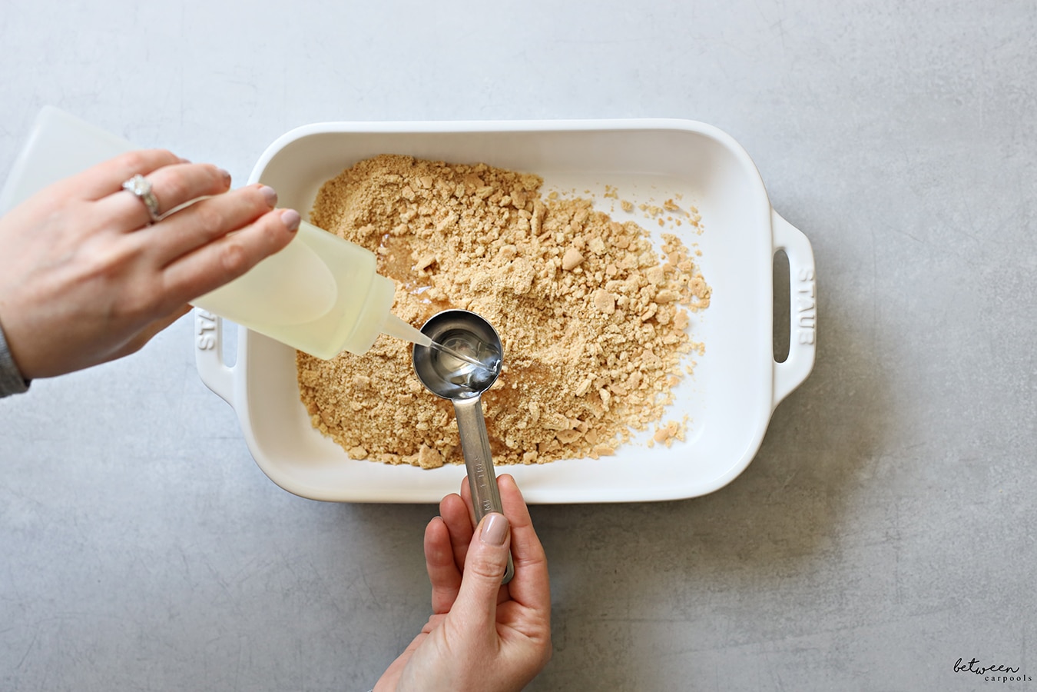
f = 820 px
The measuring spoon handle at [478, 463] and the baking dish handle at [797, 307] sit about 0.184 m from each other.
In camera coordinates, the baking dish handle at [797, 307] has a depth of 0.428 m.
Relative to the camera, the measuring spoon handle at [478, 463] sits at a depth of 0.419 m.
The range from the camera to the rectangular baking dish at [564, 169] is 0.469 m.
Looking through the camera, the spot at [143, 387] is about 0.474 m away.
The distance from the camera to the spot at [303, 86] comes out to 0.480 m.
